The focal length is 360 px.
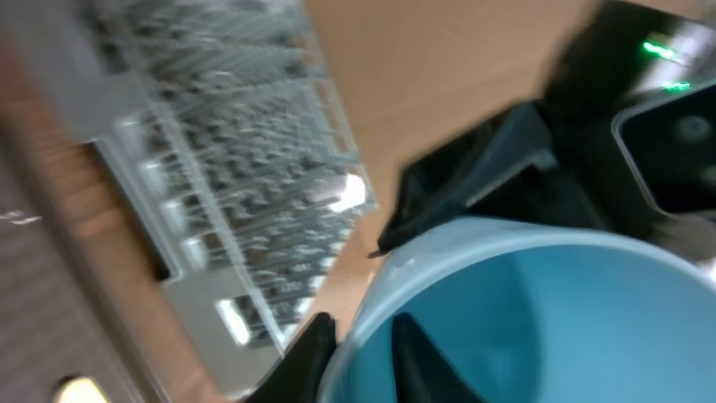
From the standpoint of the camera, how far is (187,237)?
0.342 m

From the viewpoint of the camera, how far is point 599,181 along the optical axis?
137mm

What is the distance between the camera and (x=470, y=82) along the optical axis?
2.527 ft

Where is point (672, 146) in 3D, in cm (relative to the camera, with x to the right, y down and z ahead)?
(10.4, -1.9, 12.0)

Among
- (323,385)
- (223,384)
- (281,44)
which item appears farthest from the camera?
(281,44)

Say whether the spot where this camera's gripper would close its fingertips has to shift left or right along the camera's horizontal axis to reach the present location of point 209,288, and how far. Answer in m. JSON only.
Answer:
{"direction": "left", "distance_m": 0.148}

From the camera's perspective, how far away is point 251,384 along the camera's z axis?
1.286 ft

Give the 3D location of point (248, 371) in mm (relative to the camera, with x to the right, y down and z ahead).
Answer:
(-120, 180, 386)

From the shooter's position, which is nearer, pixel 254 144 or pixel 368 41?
pixel 254 144

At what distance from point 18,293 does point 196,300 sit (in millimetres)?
135

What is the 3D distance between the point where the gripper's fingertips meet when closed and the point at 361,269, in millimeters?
825

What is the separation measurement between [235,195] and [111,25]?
0.250 m

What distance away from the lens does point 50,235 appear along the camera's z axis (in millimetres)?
290

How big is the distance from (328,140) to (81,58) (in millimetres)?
508

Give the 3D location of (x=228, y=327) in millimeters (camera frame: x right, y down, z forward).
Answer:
(-135, 128, 370)

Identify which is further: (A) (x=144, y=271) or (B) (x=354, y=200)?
(B) (x=354, y=200)

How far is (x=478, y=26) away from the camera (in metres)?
0.724

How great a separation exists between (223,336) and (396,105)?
615mm

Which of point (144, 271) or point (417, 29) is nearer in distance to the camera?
point (144, 271)

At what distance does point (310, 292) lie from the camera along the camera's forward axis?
0.506 metres

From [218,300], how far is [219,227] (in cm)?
8.1

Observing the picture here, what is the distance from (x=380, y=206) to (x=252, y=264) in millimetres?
493

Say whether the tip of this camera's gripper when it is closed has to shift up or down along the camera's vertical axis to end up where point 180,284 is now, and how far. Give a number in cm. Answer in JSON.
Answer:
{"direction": "down", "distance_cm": 4.8}

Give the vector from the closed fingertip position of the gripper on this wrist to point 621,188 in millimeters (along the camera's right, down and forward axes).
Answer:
(97, -39, 38)

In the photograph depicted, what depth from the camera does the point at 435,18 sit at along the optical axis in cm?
73.4

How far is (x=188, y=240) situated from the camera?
0.343m

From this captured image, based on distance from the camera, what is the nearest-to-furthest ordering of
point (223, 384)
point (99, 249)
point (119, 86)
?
1. point (119, 86)
2. point (99, 249)
3. point (223, 384)
